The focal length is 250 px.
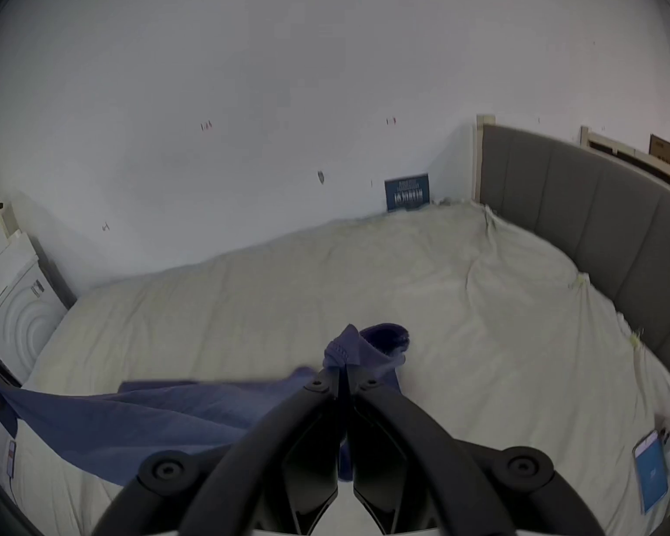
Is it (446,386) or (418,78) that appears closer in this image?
(446,386)

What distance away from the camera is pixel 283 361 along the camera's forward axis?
44.4cm

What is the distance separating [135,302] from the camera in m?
0.723

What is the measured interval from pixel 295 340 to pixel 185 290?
0.487m

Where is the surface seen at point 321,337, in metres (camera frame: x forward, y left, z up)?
(0.476, 0.026, -0.136)

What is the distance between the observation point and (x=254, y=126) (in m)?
0.696

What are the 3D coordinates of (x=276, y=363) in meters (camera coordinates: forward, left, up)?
(0.442, 0.112, -0.181)

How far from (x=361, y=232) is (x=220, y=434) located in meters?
0.654

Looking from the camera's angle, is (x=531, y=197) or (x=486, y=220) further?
(x=486, y=220)

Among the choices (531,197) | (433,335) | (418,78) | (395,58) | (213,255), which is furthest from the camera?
(213,255)

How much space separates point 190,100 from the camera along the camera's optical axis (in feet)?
1.981

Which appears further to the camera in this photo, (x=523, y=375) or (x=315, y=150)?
(x=315, y=150)

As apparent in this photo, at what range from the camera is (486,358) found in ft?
1.141

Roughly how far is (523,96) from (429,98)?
0.483m

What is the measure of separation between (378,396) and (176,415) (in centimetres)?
45.2

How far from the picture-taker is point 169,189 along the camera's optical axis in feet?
2.499

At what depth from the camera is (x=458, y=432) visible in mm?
273

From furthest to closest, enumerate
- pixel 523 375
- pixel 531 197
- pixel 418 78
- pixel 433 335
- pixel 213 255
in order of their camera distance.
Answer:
1. pixel 213 255
2. pixel 418 78
3. pixel 531 197
4. pixel 433 335
5. pixel 523 375

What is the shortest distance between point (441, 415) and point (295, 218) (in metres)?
0.779

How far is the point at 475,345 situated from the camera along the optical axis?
37.4 cm

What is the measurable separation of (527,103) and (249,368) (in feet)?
4.451

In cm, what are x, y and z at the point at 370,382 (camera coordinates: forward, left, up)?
(9.0, -1.3, -4.5)

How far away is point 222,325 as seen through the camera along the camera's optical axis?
55.4cm
